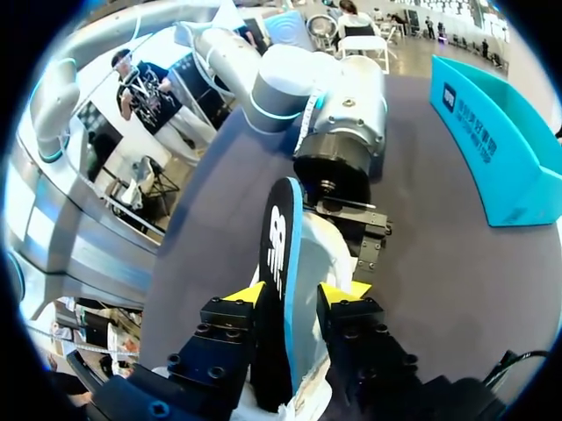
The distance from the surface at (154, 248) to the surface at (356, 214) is eighty-three centimetres.
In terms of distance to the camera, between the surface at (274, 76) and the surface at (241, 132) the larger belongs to the surface at (241, 132).
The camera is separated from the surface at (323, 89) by twenty centimetres.
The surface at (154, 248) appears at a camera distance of sixty-four centimetres.
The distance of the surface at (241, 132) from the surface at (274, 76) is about thirty centimetres.
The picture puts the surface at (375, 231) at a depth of seventeen centimetres.
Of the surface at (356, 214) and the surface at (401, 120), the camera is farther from the surface at (401, 120).
